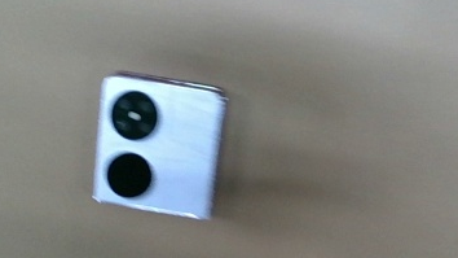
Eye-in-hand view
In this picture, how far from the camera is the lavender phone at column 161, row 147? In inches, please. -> The camera is 12.2in from the lavender phone at column 161, row 147.
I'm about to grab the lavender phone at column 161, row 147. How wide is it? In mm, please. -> 76mm or so.
